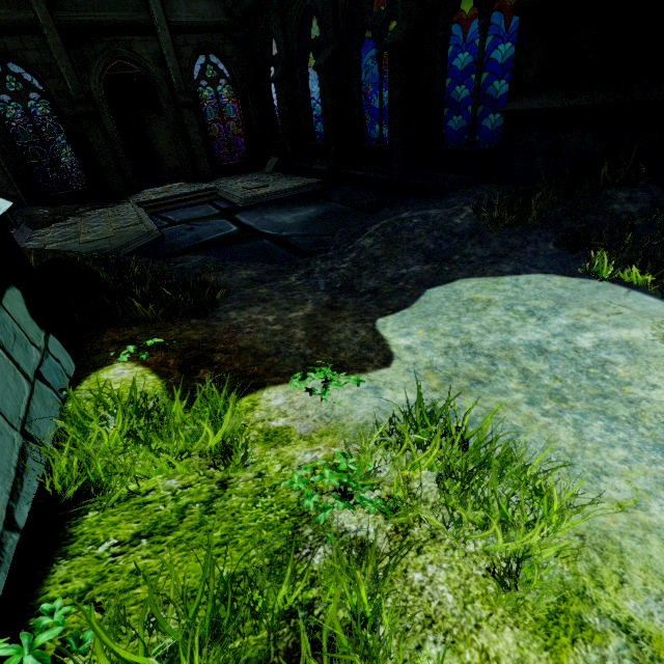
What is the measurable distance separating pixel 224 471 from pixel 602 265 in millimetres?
4849

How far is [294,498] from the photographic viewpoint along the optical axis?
5.70ft

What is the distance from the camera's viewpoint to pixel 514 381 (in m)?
2.99

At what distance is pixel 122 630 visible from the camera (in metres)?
1.10

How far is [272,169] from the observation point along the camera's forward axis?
47.9 feet

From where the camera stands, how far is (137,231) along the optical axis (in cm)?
869

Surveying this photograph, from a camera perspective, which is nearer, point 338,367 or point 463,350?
point 338,367

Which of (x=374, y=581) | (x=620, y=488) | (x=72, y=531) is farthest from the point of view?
(x=620, y=488)

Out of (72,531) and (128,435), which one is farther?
(128,435)

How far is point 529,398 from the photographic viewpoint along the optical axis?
273cm

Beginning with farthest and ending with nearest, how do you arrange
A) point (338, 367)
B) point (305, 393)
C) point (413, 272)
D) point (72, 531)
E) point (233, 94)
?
point (233, 94) > point (413, 272) > point (338, 367) > point (305, 393) > point (72, 531)

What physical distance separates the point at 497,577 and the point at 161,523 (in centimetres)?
148

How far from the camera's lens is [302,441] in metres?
2.18

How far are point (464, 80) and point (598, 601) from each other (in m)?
23.7

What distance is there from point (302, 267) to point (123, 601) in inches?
219

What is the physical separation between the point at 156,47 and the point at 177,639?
17418 millimetres

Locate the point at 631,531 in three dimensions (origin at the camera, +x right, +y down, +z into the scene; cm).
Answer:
(145, 97, 161)

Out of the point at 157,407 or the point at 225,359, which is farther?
the point at 225,359

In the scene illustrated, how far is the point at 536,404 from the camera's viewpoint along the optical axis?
8.71ft

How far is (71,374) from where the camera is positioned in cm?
277

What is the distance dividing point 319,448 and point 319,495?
1.46 feet

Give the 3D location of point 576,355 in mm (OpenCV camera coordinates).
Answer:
(2323, 222, 3156)

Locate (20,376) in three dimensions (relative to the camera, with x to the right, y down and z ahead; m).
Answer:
(-1.86, 0.26, 1.98)
